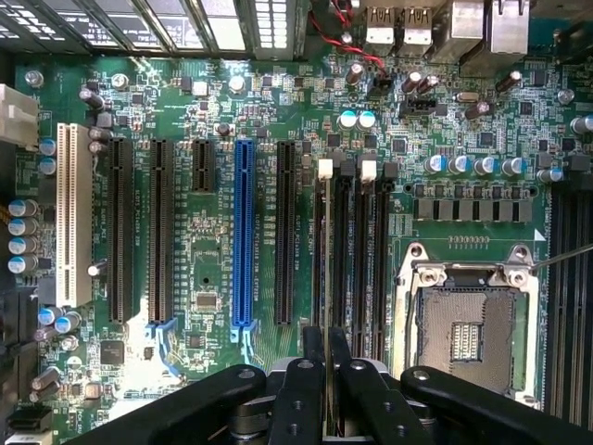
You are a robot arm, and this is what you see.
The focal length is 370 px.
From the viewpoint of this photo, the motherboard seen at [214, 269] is 7.3 inches away.
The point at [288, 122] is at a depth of 7.3 inches.
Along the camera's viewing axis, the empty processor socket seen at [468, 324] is 7.4 inches out.
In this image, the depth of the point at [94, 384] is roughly 7.2 inches.
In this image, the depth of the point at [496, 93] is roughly 7.4 inches.
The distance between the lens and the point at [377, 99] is 7.3 inches.
